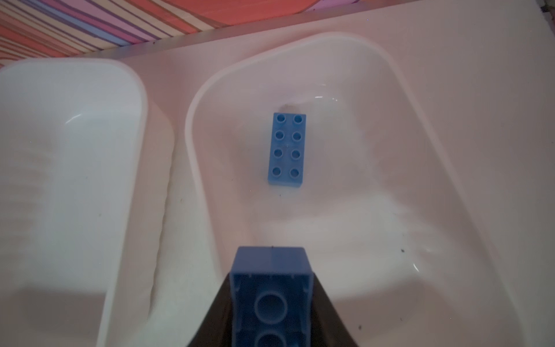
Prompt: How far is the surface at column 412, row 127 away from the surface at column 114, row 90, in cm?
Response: 26.2cm

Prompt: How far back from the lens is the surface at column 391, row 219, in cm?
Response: 17.9cm

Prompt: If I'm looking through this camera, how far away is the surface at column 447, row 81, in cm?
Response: 20.5cm

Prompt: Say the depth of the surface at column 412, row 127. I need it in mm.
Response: 139mm

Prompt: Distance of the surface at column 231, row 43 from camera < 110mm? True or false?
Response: false

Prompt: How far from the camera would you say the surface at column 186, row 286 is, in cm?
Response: 18.5cm

